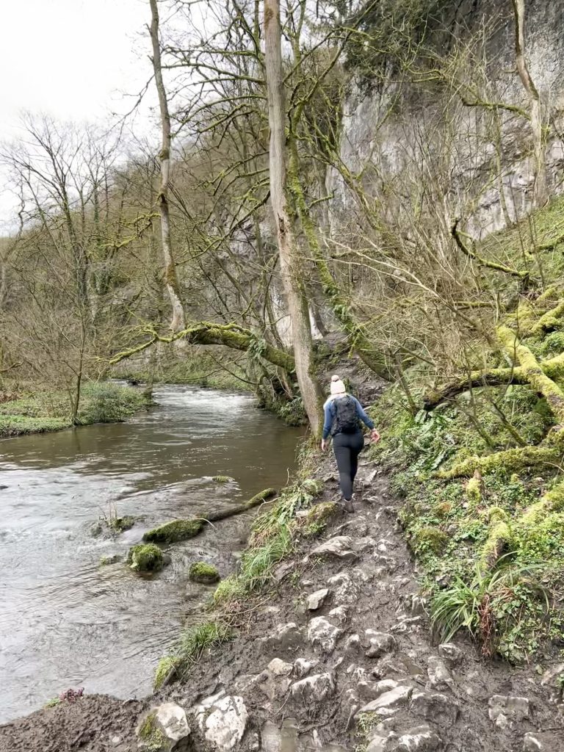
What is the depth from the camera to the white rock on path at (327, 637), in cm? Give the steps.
Edge pixels: (308, 624), (336, 644)
True span across the line of sight: about 28.1 cm
Span in pixels = sqrt((336 - 308)^2 + (644 - 624)^2) = 34 px
Focal length: about 470 px
Distance from the camera = focal length * true span / span in pixels = 470 * 28.1 / 34 = 388.4 cm
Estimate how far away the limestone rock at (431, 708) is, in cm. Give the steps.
Edge pixels: (410, 697), (459, 715)
True span across the line of sight: about 31.0 cm
Span in pixels = sqrt((459 - 410)^2 + (715 - 697)^2) = 52 px
Distance from the camera = focal length * true span / span in pixels = 470 * 31.0 / 52 = 280.2 cm
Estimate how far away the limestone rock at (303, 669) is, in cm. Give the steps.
Edge pixels: (292, 665), (316, 665)
True span across the line of sight: about 17.8 cm
Span in pixels = 316 - 292 = 24 px
Distance from the camera = focal length * true span / span in pixels = 470 * 17.8 / 24 = 348.6 cm
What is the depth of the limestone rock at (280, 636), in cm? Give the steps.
Edge pixels: (259, 641), (303, 633)
True span across the line of sight: about 37.1 cm
Span in pixels = sqrt((303 - 259)^2 + (641 - 633)^2) = 45 px
Distance from the camera = focal length * true span / span in pixels = 470 * 37.1 / 45 = 387.5 cm
